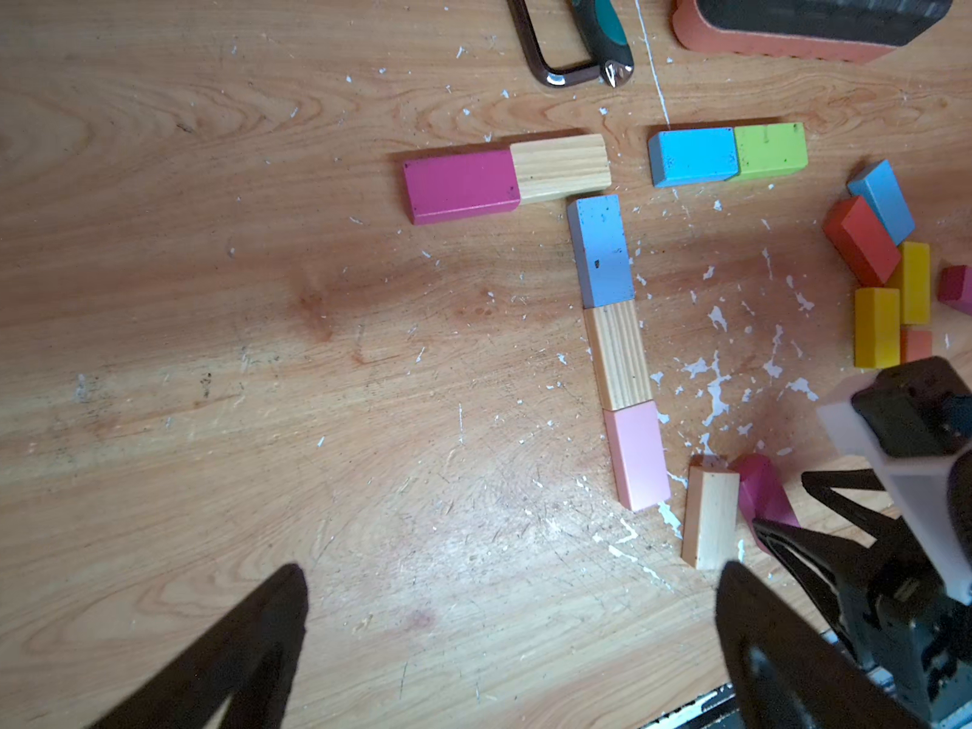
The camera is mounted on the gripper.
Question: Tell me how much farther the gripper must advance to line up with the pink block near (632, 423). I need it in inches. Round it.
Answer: ~6 inches

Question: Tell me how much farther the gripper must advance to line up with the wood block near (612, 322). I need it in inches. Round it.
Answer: ~7 inches

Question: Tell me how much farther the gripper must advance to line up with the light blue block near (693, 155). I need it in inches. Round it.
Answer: ~9 inches

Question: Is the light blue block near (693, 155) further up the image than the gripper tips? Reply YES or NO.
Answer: YES

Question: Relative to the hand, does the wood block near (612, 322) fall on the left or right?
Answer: Right

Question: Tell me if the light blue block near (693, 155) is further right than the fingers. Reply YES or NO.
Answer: YES

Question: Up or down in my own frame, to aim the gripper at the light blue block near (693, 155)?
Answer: Up

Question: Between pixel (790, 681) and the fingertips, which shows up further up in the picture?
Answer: The fingertips

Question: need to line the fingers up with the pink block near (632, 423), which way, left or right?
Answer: Right

